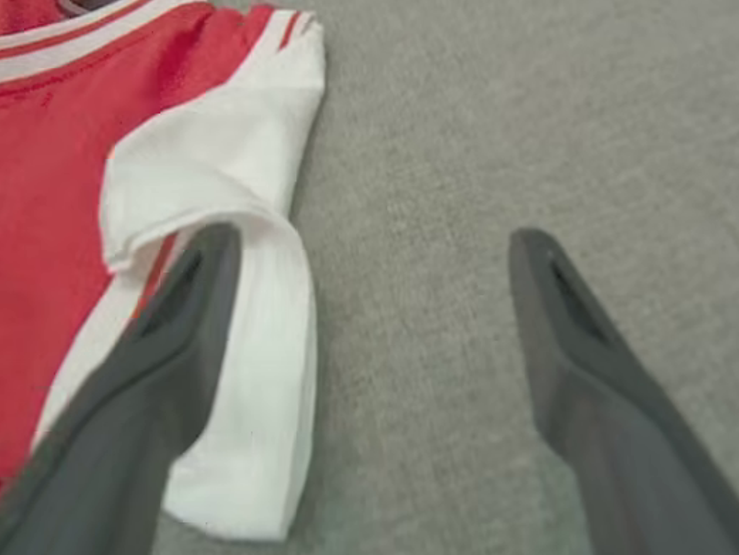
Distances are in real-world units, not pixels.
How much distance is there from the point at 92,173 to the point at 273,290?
8.4 centimetres

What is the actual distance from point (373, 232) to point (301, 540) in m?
0.07

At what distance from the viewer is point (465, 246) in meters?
0.17

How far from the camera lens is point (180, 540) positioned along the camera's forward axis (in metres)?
0.15

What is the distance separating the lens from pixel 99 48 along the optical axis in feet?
0.79

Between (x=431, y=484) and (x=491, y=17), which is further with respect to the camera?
(x=491, y=17)

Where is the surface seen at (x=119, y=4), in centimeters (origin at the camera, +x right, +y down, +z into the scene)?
(-9.0, -9.9, 24.4)

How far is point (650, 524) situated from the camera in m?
0.07

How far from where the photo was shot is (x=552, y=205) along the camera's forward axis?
0.556 ft

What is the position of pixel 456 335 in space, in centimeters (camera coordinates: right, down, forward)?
(1.9, 1.3, 15.7)

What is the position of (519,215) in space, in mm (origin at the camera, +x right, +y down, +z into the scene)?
(37, -16, 170)

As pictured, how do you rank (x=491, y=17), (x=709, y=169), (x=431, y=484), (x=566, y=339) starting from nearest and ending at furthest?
(x=566, y=339)
(x=431, y=484)
(x=709, y=169)
(x=491, y=17)

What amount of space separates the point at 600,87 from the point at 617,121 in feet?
0.05

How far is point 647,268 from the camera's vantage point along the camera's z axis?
15.3cm

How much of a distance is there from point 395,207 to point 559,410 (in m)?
0.10

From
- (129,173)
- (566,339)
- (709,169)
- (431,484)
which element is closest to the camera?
(566,339)

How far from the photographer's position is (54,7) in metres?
0.27

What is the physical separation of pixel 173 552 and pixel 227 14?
175mm

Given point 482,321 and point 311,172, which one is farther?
point 311,172

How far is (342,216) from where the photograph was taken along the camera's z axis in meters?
0.19

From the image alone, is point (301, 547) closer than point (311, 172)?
Yes

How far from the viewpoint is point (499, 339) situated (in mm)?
154

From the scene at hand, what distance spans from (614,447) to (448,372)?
0.261 feet
